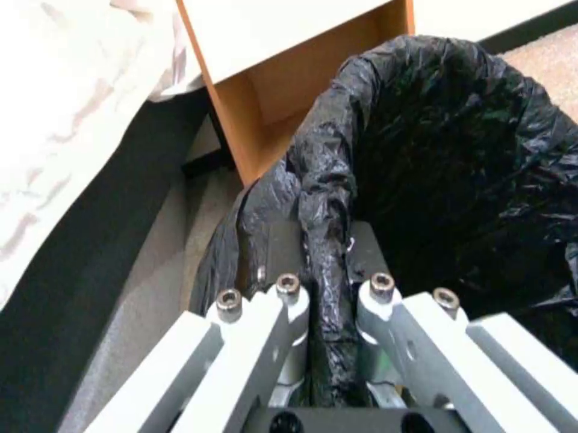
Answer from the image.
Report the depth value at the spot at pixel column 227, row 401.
6.1 cm
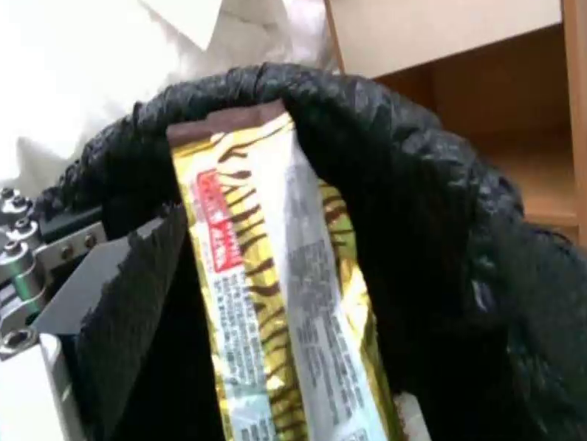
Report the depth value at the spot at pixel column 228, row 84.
17.0 cm
